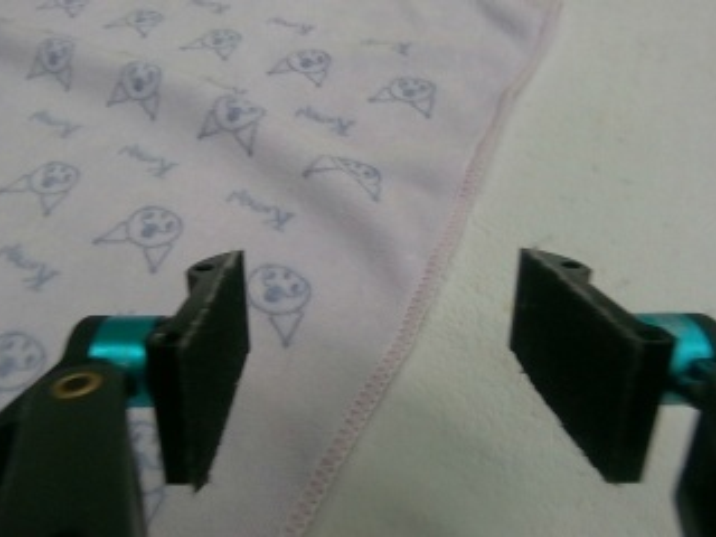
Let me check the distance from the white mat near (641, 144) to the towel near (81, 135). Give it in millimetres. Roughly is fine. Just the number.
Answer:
229
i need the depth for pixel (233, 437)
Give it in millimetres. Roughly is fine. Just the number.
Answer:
127
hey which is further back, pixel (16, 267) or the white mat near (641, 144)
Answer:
white mat near (641, 144)
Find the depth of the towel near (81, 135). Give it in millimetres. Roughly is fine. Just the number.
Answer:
201
